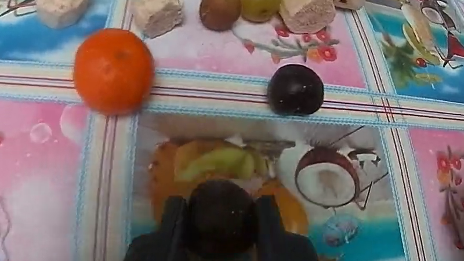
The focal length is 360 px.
Wider than 2 cm? I mean the orange located at <113, 66>.
Yes
Wider than 1 cm? I mean the dark round fruit located at <293, 90>.
Yes
Range to the dark round fruit located at <293, 90>? Use cm. Round it. Number only.
15
